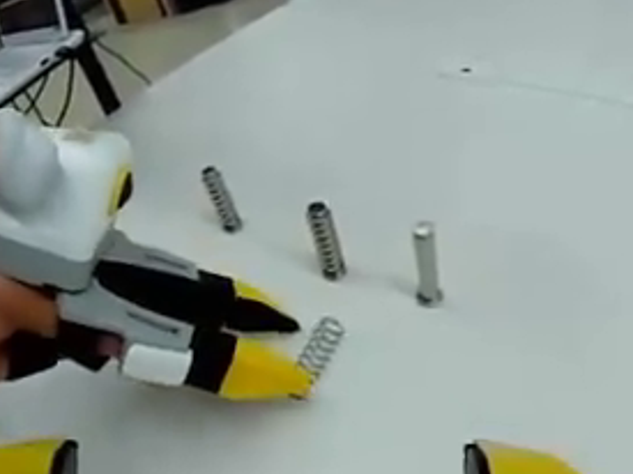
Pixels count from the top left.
How far apart are the spot at pixel <111, 169> and the spot at pixel <123, 111> in real space, point to point?
(A) 54.8 centimetres
(B) 38.7 centimetres
-> (A)
How far from the camera would you say the spot at pixel <532, 120> is?
(A) 25.5 centimetres
(B) 41.5 centimetres
(C) 67.7 centimetres
-> (B)
Determine whether the spot at pixel <235, 325> is positioned at a distance of less than 70 centimetres from the camera.
(A) Yes
(B) No
-> (A)
Based on this photo, what's the distance between the spot at pixel <537, 28> and the spot at pixel <321, 304>?
(A) 32.3 centimetres
(B) 52.1 centimetres
(C) 20.0 centimetres
(D) 12.4 centimetres
-> (B)
Could you estimate how far the spot at pixel <537, 28> is from the camera?
(A) 31.7 centimetres
(B) 58.0 centimetres
-> (B)
How do the spot at pixel <123, 111> and the spot at pixel <321, 304> compare, which is closer to the camera?
(A) the spot at pixel <321, 304>
(B) the spot at pixel <123, 111>
-> (A)
Is the spot at pixel <111, 169> located more distant from the camera compared to the spot at pixel <615, 79>?
(A) No
(B) Yes
-> (A)
Taking depth into account, what's the distance between the spot at pixel <235, 325> and the spot at pixel <615, 79>?
(A) 82.9 centimetres
(B) 46.9 centimetres
(C) 146.5 centimetres
-> (B)
